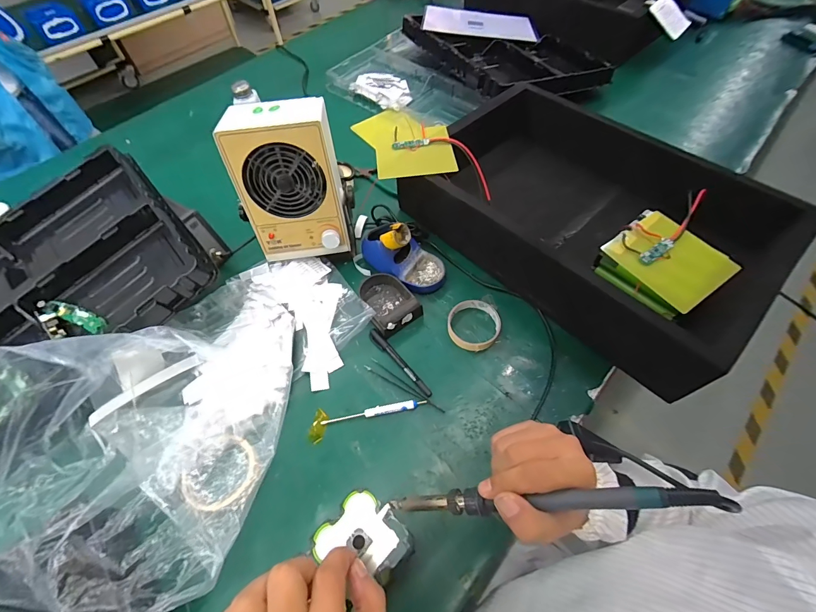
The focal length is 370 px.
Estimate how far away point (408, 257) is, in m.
0.585
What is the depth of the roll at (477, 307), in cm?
58.4
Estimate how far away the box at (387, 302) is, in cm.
60.4
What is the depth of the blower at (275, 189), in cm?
58.3
